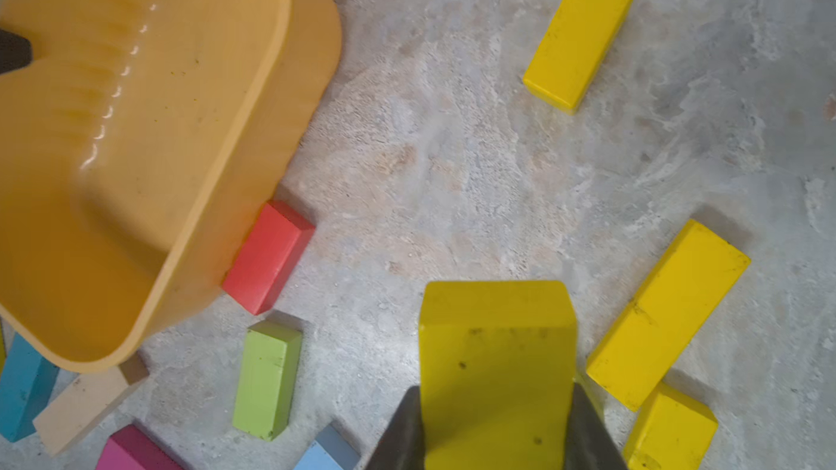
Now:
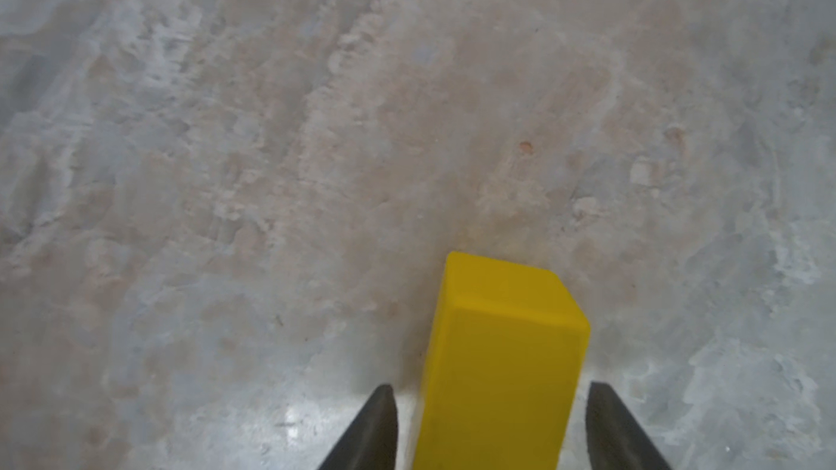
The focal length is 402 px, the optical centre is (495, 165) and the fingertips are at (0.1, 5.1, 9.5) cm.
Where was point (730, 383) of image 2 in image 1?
[709, 105]
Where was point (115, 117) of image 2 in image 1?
out of view
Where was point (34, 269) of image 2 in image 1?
out of view
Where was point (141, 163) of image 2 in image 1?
out of view
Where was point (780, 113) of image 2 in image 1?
out of view
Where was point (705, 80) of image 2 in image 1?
out of view
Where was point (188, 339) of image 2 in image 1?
[462, 0]
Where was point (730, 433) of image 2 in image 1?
[702, 136]
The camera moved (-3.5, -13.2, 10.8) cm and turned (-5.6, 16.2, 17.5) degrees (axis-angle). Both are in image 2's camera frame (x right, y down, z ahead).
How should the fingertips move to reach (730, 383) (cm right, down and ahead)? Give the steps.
In image 1: (709, 105)
Lens distortion: small
Corrected for the turn = (709, 105) rotated by (5.6, -16.2, -17.5) degrees = (553, 31)
Parallax in y = 31 − 383 = -352 px
Pixels from centre = 31 − 165 = -134 px
Depth = (focal length × move down − pixels from centre × move ahead) ÷ parallax = (402 × (-13.2) − (-134) × 10.8) ÷ (-352) = (-5306.4 − (-1447.2)) ÷ (-352) = -3859.2 ÷ (-352) = 11.0 cm
Right of the camera ≈ 6.5 cm
Down from the camera ≈ 5.6 cm
From the fingertips = (right, down, depth) − fingertips = (6.5, 5.6, 11.0) − (0.1, 5.1, 9.5) = (6.4, 0.5, 1.5) cm
Between the fingers? no
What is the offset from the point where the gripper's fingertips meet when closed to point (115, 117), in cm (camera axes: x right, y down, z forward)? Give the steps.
In image 1: out of view, so can't triangulate
Depth by eye ≈ 9.0 cm
Right of the camera = (x − centre x) × depth ÷ focal length = (115 − 495) × 9.0 ÷ 402 = -8.5 cm
Down from the camera = (y − centre y) × depth ÷ focal length = (117 − 165) × 9.0 ÷ 402 = -1.1 cm
From the fingertips = (right, down, depth) − fingertips = (-8.5, -1.1, 9.0) − (0.1, 5.1, 9.5) = (-8.6, -6.2, -0.5) cm
Between the fingers? no
